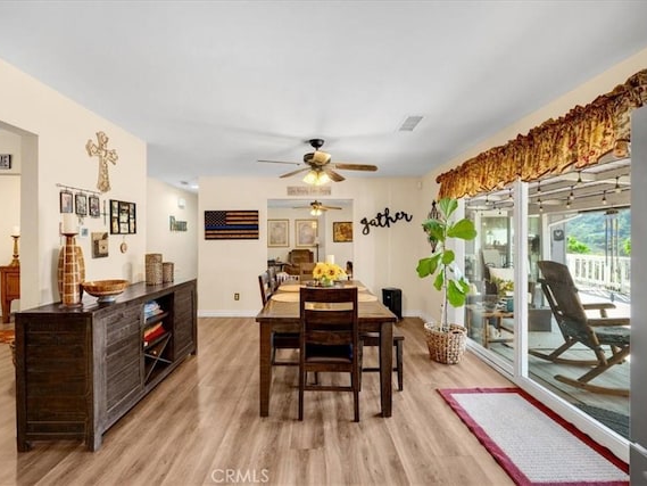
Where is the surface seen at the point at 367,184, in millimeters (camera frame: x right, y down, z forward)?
(785, -1041, 5901)

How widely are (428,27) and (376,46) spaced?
0.96ft

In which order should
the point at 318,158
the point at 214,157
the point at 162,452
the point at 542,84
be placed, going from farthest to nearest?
1. the point at 214,157
2. the point at 318,158
3. the point at 542,84
4. the point at 162,452

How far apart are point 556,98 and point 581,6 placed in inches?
46.2

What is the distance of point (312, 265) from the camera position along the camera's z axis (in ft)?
15.0

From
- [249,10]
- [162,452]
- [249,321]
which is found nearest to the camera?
[249,10]

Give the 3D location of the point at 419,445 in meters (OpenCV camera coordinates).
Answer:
(0.62, 1.33, 2.17)

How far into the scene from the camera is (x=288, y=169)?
16.2 feet

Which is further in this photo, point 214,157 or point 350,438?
point 214,157

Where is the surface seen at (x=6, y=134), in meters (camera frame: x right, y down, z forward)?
(-3.53, -1.20, 3.53)

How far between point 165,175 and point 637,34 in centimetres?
592

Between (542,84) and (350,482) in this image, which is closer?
(350,482)

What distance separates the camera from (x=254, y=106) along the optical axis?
274 centimetres

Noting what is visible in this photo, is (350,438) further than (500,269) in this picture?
No

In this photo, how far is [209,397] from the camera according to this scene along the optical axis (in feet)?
9.10

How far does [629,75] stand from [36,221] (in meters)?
4.04

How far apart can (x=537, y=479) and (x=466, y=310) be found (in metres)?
2.77

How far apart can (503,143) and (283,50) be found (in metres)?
2.49

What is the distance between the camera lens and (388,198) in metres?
5.92

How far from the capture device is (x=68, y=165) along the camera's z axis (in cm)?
259

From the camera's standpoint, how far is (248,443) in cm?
216

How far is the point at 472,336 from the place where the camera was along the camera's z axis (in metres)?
4.38

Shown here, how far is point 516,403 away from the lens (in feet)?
9.10
